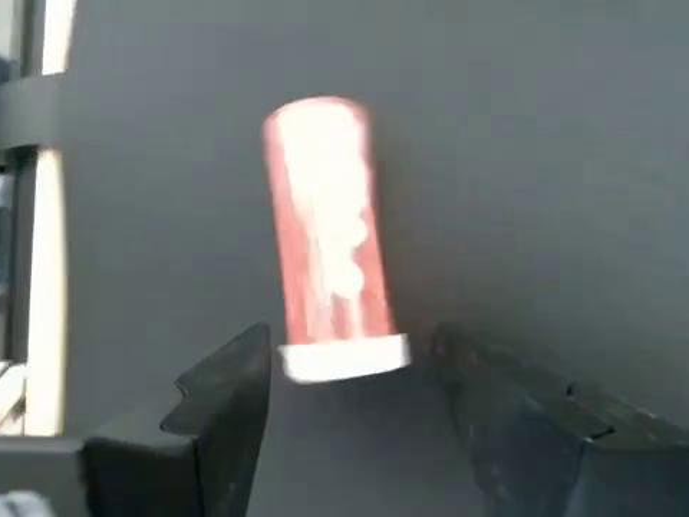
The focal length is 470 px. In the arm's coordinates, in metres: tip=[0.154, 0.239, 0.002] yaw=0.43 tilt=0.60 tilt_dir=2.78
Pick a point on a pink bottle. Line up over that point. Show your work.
Pink bottle: pixel (326, 229)
Where the gripper would land: (354, 340)
Offset right in the picture ≈ -0.006 m
Offset up in the picture ≈ 0.026 m
Picture right, in the arm's axes = (cos(yaw), sin(yaw)) = (cos(0.43), sin(0.43)) = (0.909, 0.417)
Picture up, in the arm's axes = (-sin(yaw), cos(yaw)) = (-0.417, 0.909)
Move = offset right × picture right + offset up × picture up = -0.006 × (0.909, 0.417) + 0.026 × (-0.417, 0.909) = (-0.016, 0.021) m
New position = tip + move = (0.154, 0.239) + (-0.016, 0.021) = (0.138, 0.260) m
Distance to move = √((-0.016)² + 0.021²) = 0.026 m
Lined up already (within 0.02 m)? 0.026 ≥ 0.02, so no
